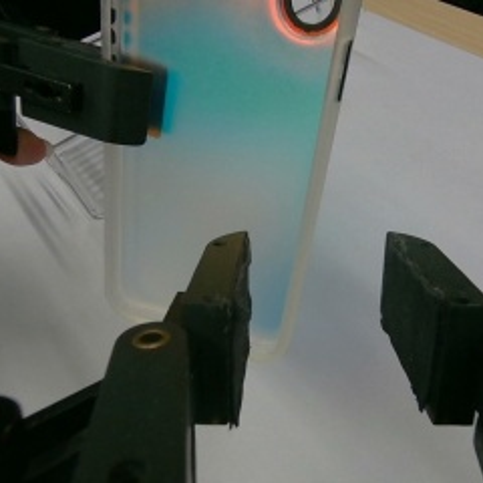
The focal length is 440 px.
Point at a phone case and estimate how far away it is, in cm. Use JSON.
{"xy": [220, 178], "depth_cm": 14.5}
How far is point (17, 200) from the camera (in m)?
0.35
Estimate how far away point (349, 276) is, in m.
0.28
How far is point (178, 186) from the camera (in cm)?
15.0
